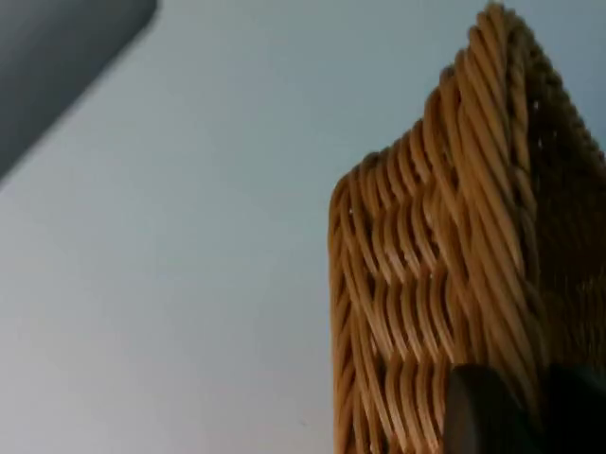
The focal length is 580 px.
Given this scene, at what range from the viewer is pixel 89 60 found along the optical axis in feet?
1.62

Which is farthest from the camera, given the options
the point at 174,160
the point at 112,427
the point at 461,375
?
the point at 174,160

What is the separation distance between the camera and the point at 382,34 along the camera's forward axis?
491 millimetres

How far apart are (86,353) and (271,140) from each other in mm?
207

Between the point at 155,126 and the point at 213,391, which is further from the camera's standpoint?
the point at 155,126

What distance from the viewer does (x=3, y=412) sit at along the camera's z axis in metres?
0.39

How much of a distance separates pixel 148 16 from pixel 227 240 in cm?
21.6

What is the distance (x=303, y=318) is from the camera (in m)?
0.41

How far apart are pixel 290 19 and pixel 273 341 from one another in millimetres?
273

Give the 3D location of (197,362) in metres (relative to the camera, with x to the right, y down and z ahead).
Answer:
(-0.075, 0.086, 0.400)

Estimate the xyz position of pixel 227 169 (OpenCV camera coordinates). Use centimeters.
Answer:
(-6.1, -5.3, 45.0)

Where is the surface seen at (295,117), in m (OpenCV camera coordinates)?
(-0.009, -0.096, 0.465)

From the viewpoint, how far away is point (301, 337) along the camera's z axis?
40.6 centimetres

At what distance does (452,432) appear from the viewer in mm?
113

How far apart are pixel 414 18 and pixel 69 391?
0.40 m

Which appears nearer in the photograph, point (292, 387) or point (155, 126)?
point (292, 387)

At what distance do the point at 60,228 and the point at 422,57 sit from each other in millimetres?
317

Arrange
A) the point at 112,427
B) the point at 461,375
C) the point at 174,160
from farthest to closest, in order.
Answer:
the point at 174,160 > the point at 112,427 > the point at 461,375

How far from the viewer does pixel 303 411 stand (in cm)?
38.9

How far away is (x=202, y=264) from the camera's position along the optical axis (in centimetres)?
42.5

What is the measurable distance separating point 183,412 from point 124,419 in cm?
3.9

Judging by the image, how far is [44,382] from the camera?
1.307 ft
